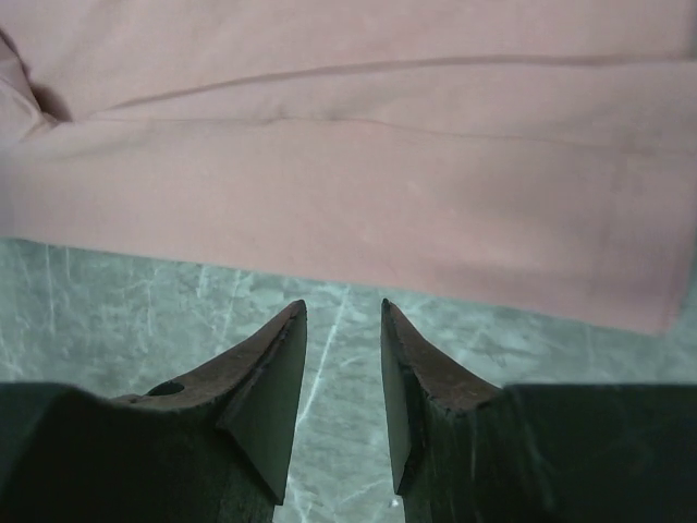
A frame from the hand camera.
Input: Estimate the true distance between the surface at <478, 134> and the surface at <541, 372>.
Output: 0.119 m
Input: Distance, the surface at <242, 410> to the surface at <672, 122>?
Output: 0.180 m
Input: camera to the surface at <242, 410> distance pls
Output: 0.073 m
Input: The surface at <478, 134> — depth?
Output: 0.191 m
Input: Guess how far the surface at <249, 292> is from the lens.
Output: 0.286 m
